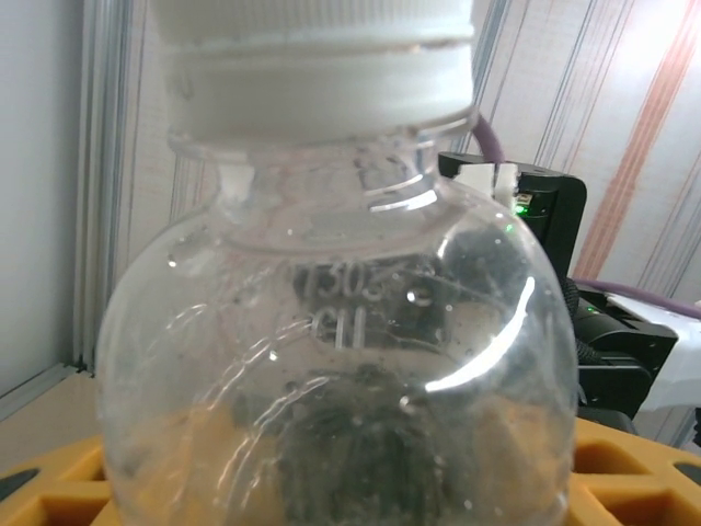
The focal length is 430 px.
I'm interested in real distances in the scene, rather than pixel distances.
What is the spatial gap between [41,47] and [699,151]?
0.919m

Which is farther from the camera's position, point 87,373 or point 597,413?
point 87,373

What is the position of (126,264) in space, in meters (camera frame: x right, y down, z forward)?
(-0.384, 0.008, 0.743)

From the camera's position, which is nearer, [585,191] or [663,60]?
[585,191]

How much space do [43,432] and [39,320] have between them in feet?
0.743

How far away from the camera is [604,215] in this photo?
1.932 ft

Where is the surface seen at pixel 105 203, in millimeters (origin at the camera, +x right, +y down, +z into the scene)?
(-403, -95, 710)

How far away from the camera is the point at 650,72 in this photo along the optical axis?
53.4 centimetres

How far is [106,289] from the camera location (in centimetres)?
75.8

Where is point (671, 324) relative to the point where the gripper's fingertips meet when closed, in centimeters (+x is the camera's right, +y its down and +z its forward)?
(19.0, 0.4, 15.3)

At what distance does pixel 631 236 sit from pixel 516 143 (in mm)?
208

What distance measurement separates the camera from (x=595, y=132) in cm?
56.3

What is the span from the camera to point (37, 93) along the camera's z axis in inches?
24.71

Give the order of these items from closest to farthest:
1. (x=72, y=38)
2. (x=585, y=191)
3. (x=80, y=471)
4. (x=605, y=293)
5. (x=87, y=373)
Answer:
(x=80, y=471)
(x=585, y=191)
(x=605, y=293)
(x=72, y=38)
(x=87, y=373)

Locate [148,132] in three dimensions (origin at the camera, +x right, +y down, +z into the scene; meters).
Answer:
(-0.312, -0.202, 0.670)

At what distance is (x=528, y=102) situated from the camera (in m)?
0.568

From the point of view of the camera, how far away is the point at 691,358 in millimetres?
243

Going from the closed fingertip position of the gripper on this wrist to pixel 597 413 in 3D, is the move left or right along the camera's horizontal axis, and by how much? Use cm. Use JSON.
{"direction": "right", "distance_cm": 12.0}

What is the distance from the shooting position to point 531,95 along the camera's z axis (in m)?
0.565

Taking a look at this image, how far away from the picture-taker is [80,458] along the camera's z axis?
67 mm

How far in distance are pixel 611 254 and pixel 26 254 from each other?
901 millimetres

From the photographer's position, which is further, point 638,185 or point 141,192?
point 141,192

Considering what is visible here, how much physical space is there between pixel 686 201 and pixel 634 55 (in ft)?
0.669

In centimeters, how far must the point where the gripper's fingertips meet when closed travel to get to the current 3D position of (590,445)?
4.7

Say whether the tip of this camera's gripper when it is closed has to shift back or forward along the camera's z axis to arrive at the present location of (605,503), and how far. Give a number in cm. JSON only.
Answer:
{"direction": "back", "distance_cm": 3.7}

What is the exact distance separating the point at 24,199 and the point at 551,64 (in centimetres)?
79.2

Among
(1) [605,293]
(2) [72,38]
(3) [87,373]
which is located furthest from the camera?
(3) [87,373]
